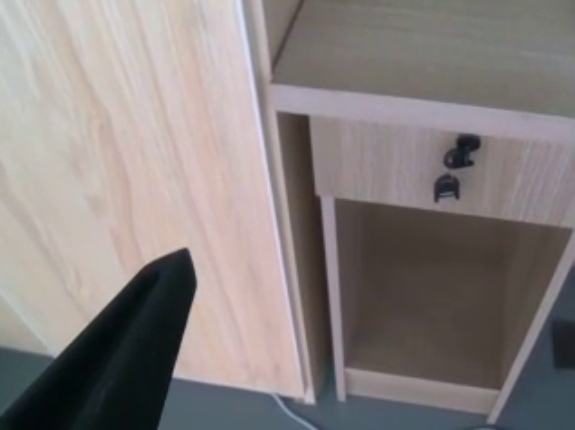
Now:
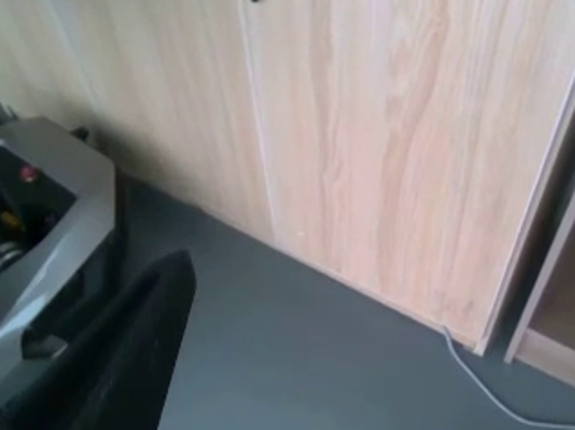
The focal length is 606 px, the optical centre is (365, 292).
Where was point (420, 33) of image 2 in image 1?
[83, 128]
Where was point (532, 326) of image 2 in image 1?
[349, 365]
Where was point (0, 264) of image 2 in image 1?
out of view
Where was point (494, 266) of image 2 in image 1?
[280, 328]
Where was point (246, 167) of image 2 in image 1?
out of view
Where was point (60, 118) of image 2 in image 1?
out of view
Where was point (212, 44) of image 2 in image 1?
out of view
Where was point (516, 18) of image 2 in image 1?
[174, 95]
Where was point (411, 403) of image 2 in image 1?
out of view
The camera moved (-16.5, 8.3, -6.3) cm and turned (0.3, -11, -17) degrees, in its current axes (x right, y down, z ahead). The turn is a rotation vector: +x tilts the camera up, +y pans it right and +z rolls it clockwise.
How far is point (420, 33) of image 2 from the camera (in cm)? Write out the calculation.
In image 1: (83, 128)
Lens distortion: small
With the camera's turn undone = (83, 128) rotated by (-0.3, 11, 17) degrees = (268, 87)
Parallax in x = 268 - 420 = -152 px
Pixels from centre = 268 - 365 = -97 px
Depth = (focal length × move right - pixels from centre × move ahead) / parallax = (606 × (-16.5) - (-97) × (-6.3)) / (-152) = (-9999 - 611.1) / (-152) = -10610.1 / (-152) = 69.8 cm
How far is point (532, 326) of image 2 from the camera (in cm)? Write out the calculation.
In image 1: (349, 365)
Lens distortion: small
With the camera's turn undone = (349, 365) rotated by (-0.3, 11, 17) degrees = (443, 378)
Parallax in x = 443 - 532 = -89 px
Pixels from centre = 443 - 365 = 78 px
Depth = (focal length × move right - pixels from centre × move ahead) / parallax = (606 × (-16.5) - 78 × (-6.3)) / (-89) = (-9999 - (-491.4)) / (-89) = -9507.6 / (-89) = 106.8 cm
